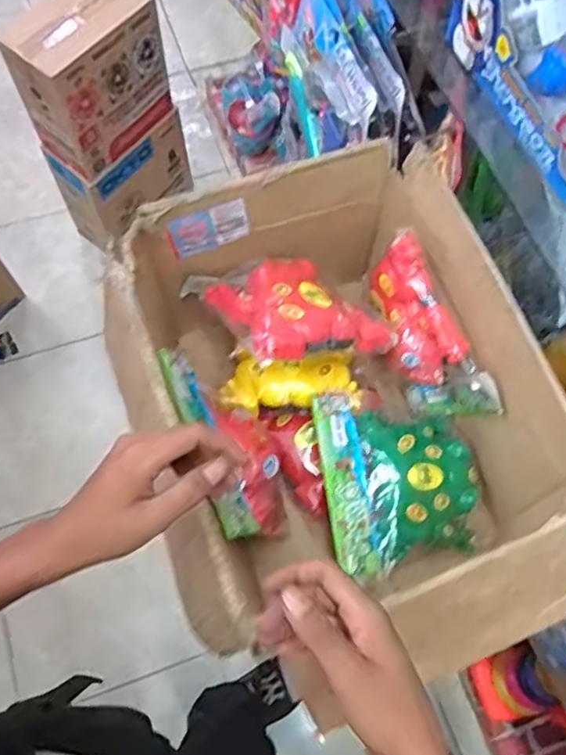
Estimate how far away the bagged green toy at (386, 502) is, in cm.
67.6
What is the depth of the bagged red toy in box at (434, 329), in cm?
66.4
